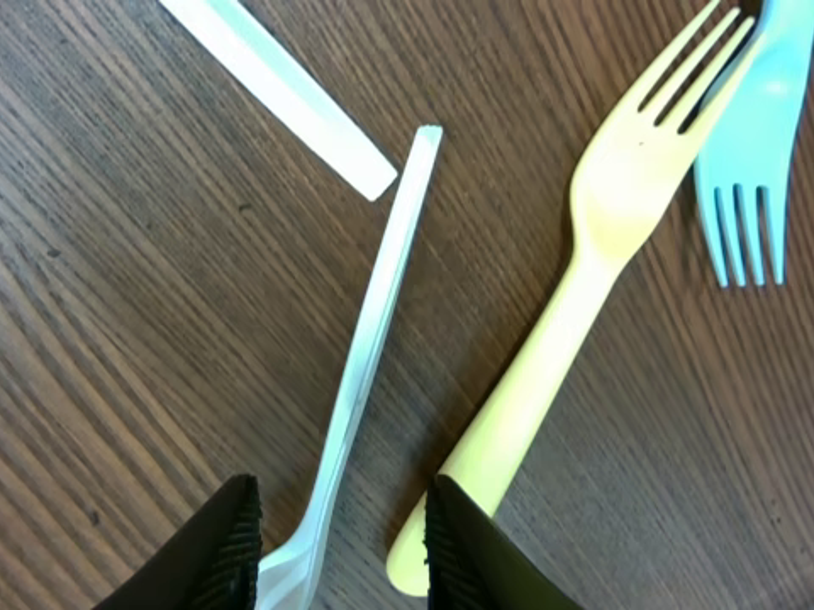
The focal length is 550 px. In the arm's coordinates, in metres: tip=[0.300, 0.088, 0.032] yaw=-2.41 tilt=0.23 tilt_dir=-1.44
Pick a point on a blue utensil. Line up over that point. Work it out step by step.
Blue utensil: pixel (743, 161)
Where the gripper would land: (319, 392)
Offset right in the picture ~ 0.100 m
Offset up in the picture ~ 0.058 m
Picture right, in the arm's axes = (cos(yaw), sin(yaw)) = (cos(-2.41), sin(-2.41)) = (-0.744, -0.668)
Picture up, in the arm's axes = (-sin(yaw), cos(yaw)) = (0.668, -0.744)
Move = offset right * picture right + offset up * picture up = 0.100 * (-0.744, -0.668) + 0.058 * (0.668, -0.744) = (-0.036, -0.110) m
Goal = tip + move = (0.300, 0.088) + (-0.036, -0.110) = (0.264, -0.022) m
Distance to move = sqrt((-0.036)**2 + (-0.110)**2) = 0.116 m
Lined up to begin with (within 0.02 m)? 0.116 >= 0.02, so no
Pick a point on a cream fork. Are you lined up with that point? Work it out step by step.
Cream fork: pixel (641, 153)
Where the gripper would land: (319, 392)
Offset right in the picture ~ 0.075 m
Offset up in the picture ~ 0.059 m
Picture right, in the arm's axes = (cos(yaw), sin(yaw)) = (cos(-2.41), sin(-2.41)) = (-0.744, -0.668)
Picture up, in the arm's axes = (-sin(yaw), cos(yaw)) = (0.668, -0.744)
Move = offset right * picture right + offset up * picture up = 0.075 * (-0.744, -0.668) + 0.059 * (0.668, -0.744) = (-0.016, -0.094) m
Goal = tip + move = (0.300, 0.088) + (-0.016, -0.094) = (0.284, -0.006) m
Distance to move = sqrt((-0.016)**2 + (-0.094)**2) = 0.095 m
Lined up (within 0.02 m)? 0.095 >= 0.02, so no
